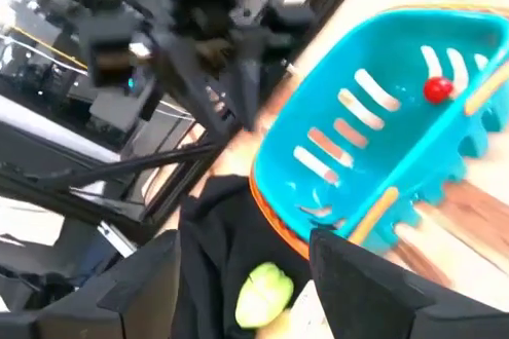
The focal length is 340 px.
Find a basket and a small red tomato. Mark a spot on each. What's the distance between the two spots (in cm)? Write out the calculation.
Basket: at (365, 147), depth ≈ 38.0 cm
Small red tomato: at (438, 87), depth ≈ 32.5 cm
Difference across the image ≈ 7.1 cm
Depth difference = 38.0 − 32.5 = 5.5 cm
Total distance = √(difference across the image² + depth difference²) = √(7.1² + 5.5²) = 9.0 cm
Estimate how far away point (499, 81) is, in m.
0.21
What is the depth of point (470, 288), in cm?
25.5
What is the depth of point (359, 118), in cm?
38.1
